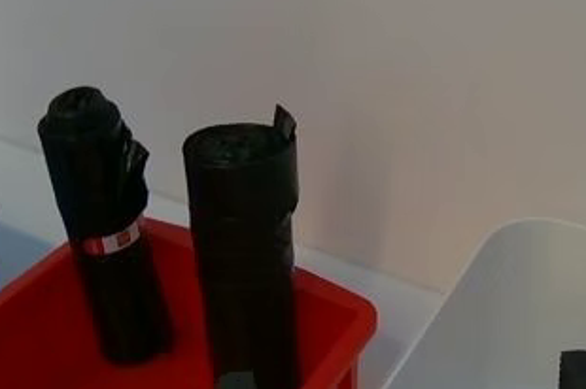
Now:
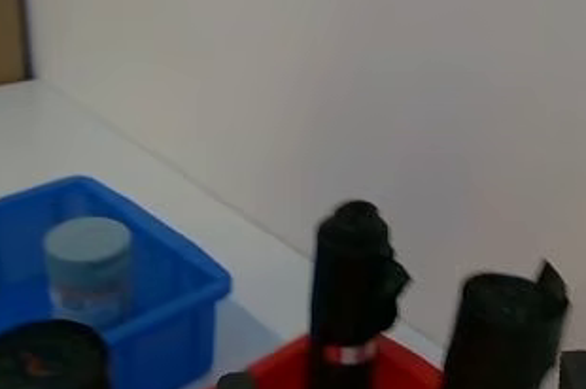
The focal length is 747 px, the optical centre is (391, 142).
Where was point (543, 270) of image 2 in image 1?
[276, 114]
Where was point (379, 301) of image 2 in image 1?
[123, 181]
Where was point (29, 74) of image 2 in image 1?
out of view
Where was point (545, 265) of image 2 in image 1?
[278, 109]
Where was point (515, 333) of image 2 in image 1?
[241, 174]
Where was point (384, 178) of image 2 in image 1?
[140, 69]
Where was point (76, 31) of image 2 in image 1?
out of view
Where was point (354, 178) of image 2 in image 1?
[112, 77]
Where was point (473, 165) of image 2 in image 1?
[217, 34]
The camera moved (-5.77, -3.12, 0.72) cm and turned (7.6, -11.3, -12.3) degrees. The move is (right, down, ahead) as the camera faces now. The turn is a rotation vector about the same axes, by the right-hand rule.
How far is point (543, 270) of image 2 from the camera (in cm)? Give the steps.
Same point in image 1: (276, 114)
Lens distortion: small
Without the rotation = (276, 114) rotated by (-7.6, 11.3, 12.3) degrees = (421, 205)
Parallax in x = 421 − 543 = -122 px
Pixels from centre = 421 − 391 = 30 px
Depth = (focal length × move right − pixels from centre × move ahead) ÷ parallax = (747 × (-5.77) − 30 × 0.72) ÷ (-122) = (-4310.19 − 21.6) ÷ (-122) = -4331.79 ÷ (-122) = 35.5 cm
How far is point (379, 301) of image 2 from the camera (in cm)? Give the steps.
Same point in image 1: (123, 181)
Lens distortion: small
Without the rotation = (123, 181) rotated by (-7.6, 11.3, 12.3) degrees = (265, 236)
Parallax in x = 265 − 379 = -114 px
Pixels from centre = 265 − 391 = -126 px
Depth = (focal length × move right − pixels from centre × move ahead) ÷ parallax = (747 × (-5.77) − (-126) × 0.72) ÷ (-114) = (-4310.19 − (-90.72)) ÷ (-114) = -4219.47 ÷ (-114) = 37.0 cm
